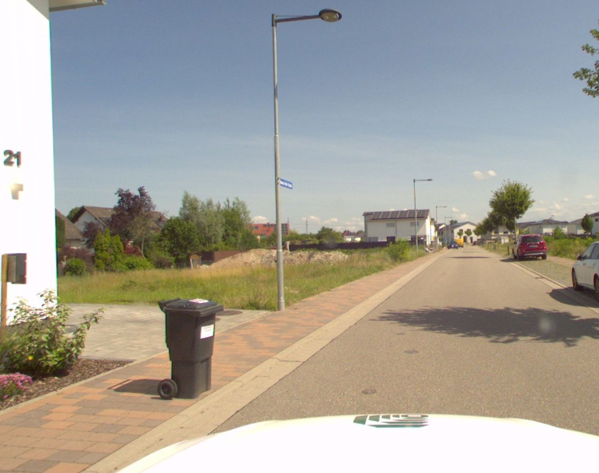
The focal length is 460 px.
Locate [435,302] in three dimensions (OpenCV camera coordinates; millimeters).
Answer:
(3396, 1621, 10843)

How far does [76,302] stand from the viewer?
40.2 ft

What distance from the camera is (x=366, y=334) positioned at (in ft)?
24.4

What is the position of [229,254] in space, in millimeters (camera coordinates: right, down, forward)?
(-8929, 2591, 66436)

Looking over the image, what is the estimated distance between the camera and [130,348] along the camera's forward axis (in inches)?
284

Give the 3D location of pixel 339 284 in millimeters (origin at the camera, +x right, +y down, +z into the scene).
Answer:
(1449, 1616, 15453)

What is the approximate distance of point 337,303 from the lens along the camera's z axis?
11.1 m

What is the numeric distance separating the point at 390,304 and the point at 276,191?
12.4 ft

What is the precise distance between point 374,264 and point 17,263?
19.9 metres

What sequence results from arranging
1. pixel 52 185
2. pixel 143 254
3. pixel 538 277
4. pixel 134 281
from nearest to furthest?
1. pixel 52 185
2. pixel 538 277
3. pixel 134 281
4. pixel 143 254

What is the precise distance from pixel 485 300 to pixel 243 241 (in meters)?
62.6

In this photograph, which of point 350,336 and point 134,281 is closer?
point 350,336

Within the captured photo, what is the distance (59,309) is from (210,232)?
195 ft

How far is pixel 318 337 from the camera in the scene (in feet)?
24.4

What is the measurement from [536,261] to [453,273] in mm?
9362

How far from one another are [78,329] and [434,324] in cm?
556

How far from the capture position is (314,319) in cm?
903

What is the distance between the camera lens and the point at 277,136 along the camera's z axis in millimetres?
10399

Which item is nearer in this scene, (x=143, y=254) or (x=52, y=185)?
(x=52, y=185)

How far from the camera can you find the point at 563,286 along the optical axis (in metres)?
13.2

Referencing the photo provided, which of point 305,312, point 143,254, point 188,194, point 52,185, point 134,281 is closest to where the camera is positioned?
point 52,185

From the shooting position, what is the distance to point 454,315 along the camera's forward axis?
8.99 meters

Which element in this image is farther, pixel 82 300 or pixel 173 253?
pixel 173 253
